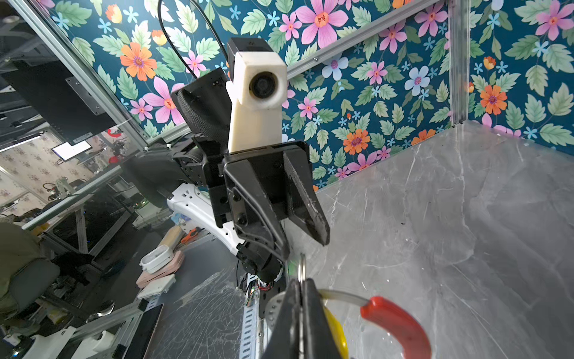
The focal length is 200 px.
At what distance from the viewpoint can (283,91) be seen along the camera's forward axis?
14.7 cm

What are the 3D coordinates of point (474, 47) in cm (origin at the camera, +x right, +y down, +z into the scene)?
(52.4, -35.7, 61.0)

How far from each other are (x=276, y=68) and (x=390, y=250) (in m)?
0.47

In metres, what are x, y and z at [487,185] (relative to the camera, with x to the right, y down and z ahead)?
(0.454, 0.029, 0.494)

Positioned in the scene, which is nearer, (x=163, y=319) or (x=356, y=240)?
(x=356, y=240)

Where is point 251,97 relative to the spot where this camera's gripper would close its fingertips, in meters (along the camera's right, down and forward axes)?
(-0.034, -0.101, 0.048)

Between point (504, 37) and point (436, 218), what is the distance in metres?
0.48

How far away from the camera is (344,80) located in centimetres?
66.1

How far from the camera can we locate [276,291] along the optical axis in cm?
50.3

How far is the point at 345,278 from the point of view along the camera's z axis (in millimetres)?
466

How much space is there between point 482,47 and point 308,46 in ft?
1.66

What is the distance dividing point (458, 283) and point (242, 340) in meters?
0.46

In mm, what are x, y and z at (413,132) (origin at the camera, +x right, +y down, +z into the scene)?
(433, -145, 781)

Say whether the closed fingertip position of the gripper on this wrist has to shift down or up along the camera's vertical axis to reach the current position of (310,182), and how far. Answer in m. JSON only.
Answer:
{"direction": "up", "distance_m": 0.044}

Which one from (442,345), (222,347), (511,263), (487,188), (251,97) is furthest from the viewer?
(487,188)

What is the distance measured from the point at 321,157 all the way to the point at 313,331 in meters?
0.73

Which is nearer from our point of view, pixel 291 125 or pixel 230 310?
pixel 230 310

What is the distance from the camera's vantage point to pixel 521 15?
0.47m

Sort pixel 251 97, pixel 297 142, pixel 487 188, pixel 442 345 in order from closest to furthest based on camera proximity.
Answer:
pixel 251 97 < pixel 297 142 < pixel 442 345 < pixel 487 188

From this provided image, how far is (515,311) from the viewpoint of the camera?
1.032 ft

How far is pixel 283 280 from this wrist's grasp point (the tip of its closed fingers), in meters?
0.47

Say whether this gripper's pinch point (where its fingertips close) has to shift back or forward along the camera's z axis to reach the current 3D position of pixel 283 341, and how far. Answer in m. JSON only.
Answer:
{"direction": "back", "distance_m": 0.034}

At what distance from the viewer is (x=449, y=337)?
324 mm

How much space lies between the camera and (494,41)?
548 millimetres

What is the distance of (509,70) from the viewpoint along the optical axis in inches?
21.26

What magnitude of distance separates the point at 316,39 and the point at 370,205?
1.595ft

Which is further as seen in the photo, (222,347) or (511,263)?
(222,347)
